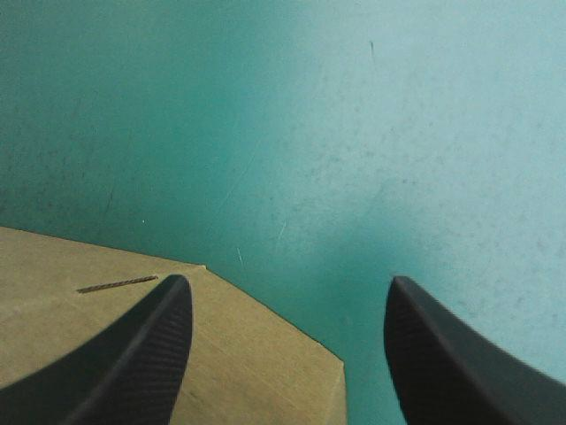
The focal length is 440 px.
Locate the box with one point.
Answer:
(257, 373)

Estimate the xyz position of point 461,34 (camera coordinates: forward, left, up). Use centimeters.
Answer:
(26.1, -10.6, 9.3)

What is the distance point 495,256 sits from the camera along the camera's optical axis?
0.249m

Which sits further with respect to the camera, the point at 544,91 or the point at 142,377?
the point at 544,91

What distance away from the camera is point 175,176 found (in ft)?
0.961

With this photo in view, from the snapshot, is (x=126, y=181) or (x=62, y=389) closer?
(x=62, y=389)

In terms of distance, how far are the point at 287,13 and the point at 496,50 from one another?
0.129 m

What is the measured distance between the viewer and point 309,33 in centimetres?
28.1

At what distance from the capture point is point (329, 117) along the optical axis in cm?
27.4

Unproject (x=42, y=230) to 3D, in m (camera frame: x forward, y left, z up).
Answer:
(0.309, 0.168, -0.027)

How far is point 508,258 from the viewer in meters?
0.248

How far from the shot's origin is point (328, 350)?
0.264 m

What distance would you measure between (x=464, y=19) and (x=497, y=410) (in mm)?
251

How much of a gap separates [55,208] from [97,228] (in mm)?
36

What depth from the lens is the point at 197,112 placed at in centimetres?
29.3

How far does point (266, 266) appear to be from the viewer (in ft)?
0.905

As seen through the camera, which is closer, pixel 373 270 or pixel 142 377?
pixel 142 377

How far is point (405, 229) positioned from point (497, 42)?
122 mm
